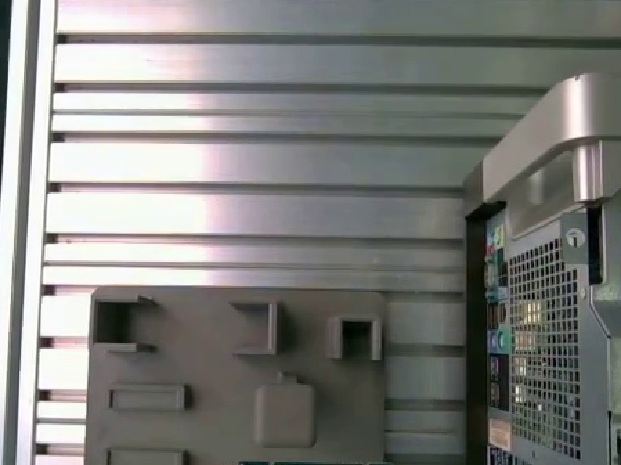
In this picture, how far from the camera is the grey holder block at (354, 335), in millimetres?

around 389 mm

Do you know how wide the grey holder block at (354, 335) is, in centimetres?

around 3.5 cm

